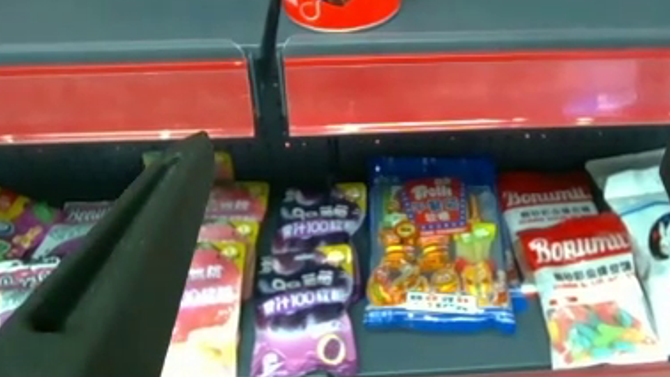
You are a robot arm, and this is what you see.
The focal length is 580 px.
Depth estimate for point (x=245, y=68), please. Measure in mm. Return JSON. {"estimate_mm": 285}
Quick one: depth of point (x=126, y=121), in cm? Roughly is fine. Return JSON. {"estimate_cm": 30}
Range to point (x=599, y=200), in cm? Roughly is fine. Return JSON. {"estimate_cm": 67}
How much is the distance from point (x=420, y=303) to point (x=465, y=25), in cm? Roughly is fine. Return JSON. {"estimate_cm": 38}
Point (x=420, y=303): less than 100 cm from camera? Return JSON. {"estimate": true}
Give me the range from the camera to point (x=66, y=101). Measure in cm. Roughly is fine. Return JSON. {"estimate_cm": 30}
